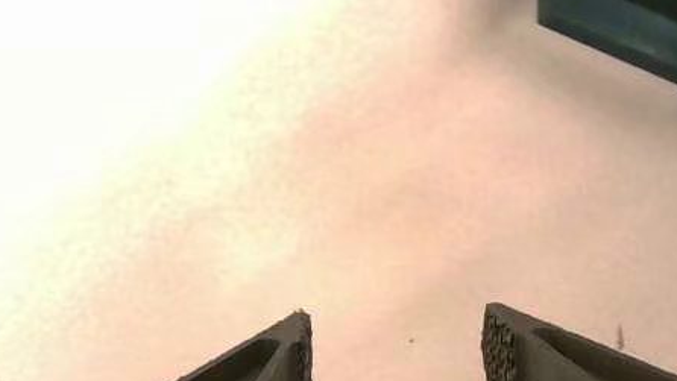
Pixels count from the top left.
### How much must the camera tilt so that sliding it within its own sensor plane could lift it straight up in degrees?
about 83 deg

